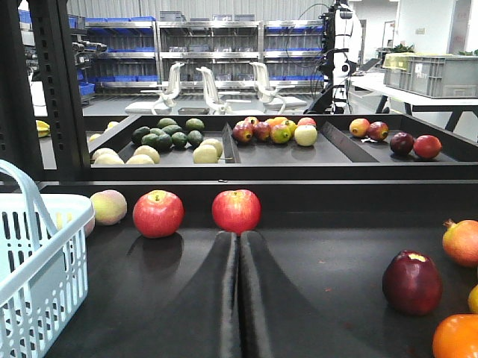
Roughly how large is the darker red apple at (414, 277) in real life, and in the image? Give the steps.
True size ≈ 8.4 cm
Opposite edges: (403, 312), (422, 254)
Size in pixels = √((422 − 403)² + (312 − 254)²) = 61 px
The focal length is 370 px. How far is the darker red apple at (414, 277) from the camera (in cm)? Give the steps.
Depth = focal length × true size / size in pixels = 370 × 8.4 / 61 = 51.0 cm
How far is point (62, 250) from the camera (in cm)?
46.8
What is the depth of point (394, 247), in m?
0.702
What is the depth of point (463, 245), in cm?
60.2
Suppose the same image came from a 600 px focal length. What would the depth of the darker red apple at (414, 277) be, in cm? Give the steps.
Depth = focal length × true size / size in pixels = 600 × 8.4 / 61 = 82.6 cm
